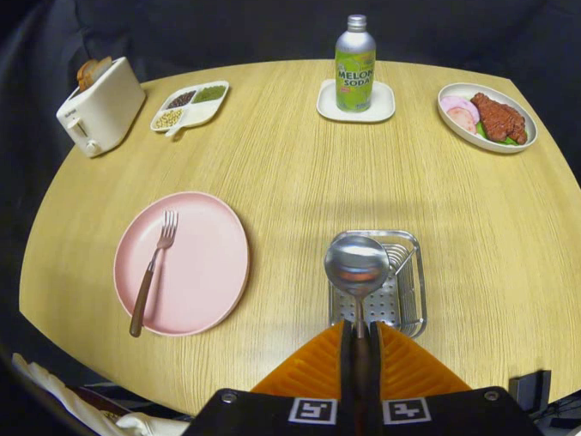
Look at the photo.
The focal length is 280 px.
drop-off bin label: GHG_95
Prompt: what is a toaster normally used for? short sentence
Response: It's used to brown slices of bread with heat.

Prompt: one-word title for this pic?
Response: Tabletop

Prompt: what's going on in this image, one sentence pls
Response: A gripper holds a spoon over a metal basket on a wooden table set with a pink plate and fork, a toaster, a drink bottle and some food.

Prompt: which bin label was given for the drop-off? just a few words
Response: GHG_95

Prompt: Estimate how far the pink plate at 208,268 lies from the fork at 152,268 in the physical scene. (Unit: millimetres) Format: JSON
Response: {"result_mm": 78}

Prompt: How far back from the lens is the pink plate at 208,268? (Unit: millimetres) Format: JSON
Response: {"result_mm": 336}

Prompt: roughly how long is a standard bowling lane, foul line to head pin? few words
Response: About 60 feet (18.3 m)

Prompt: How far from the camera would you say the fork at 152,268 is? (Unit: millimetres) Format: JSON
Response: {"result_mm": 324}

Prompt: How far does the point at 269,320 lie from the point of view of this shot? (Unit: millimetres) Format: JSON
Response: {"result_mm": 294}

